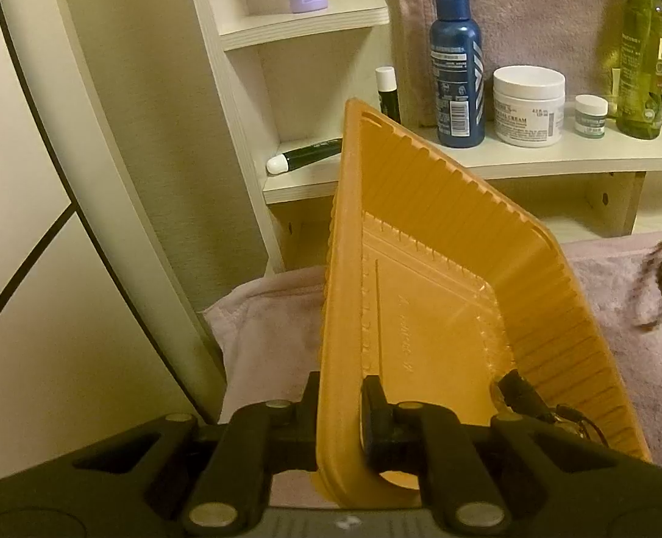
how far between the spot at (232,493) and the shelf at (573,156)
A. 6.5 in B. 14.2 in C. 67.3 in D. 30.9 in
B
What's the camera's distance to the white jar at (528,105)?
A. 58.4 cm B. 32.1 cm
B
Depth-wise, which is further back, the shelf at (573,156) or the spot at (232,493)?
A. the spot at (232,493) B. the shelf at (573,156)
B
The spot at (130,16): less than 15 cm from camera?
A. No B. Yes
A
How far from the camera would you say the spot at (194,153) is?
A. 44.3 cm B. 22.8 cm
A
